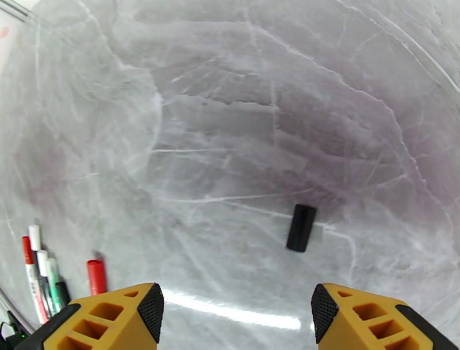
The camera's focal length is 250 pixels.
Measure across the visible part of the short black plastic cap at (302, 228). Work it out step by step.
True size ≈ 1.5 cm
Opposite edges: (290, 225), (311, 231)
Apparent size = sqrt((311 - 290)^2 + (231 - 225)^2) = 22 px
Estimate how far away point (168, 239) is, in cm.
18.6
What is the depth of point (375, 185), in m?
0.16
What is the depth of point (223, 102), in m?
0.18
